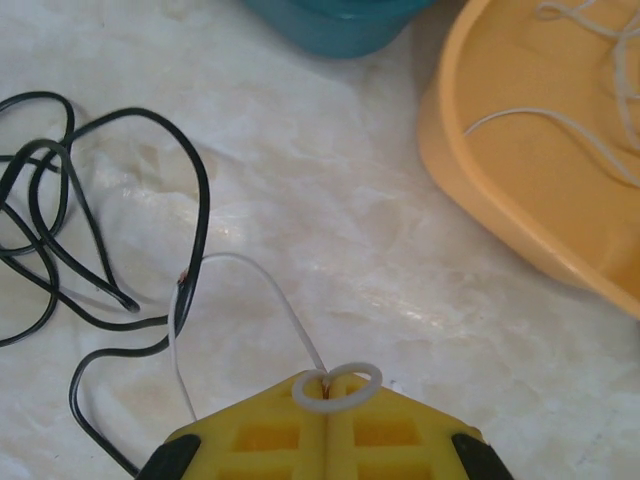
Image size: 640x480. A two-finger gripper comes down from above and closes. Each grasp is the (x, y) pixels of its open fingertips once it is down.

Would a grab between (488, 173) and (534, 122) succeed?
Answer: No

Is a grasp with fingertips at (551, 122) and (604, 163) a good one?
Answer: No

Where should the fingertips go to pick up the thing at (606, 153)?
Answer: [[562, 163], [594, 125]]

